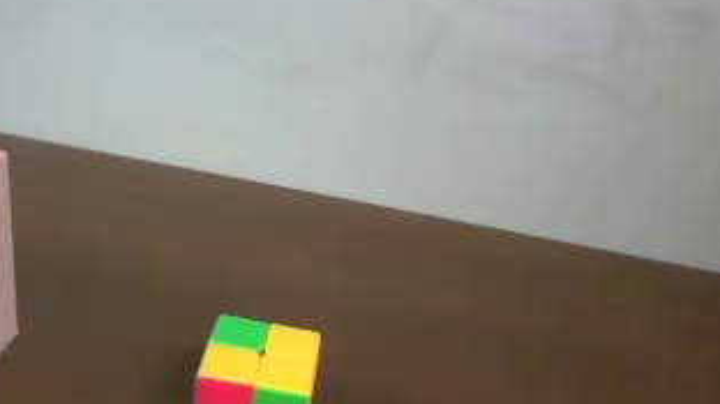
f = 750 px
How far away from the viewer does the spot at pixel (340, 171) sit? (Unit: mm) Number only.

626

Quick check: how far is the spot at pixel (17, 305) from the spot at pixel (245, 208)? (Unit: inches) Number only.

8.2

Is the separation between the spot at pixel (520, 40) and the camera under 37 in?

Yes.

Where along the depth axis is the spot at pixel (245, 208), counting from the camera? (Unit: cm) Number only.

58.1

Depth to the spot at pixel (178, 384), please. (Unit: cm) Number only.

37.6

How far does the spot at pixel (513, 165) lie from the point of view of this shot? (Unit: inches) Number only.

24.1

